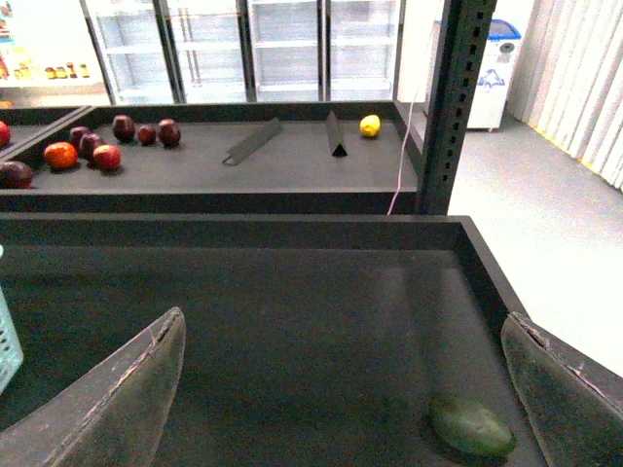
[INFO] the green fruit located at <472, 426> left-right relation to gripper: Right
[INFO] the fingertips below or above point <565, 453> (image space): Above
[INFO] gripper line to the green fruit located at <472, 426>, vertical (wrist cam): Down: 33.6 centimeters
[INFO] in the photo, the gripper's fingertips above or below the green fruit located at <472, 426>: Above
